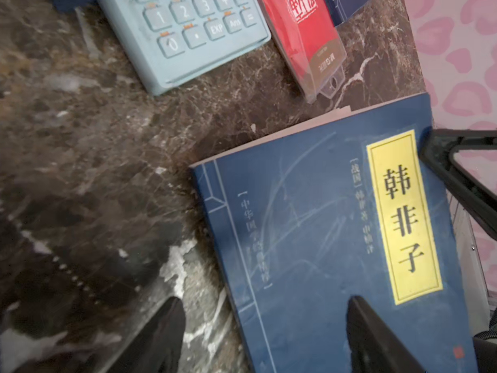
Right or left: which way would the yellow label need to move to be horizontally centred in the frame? left
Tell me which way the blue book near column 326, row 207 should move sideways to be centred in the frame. left
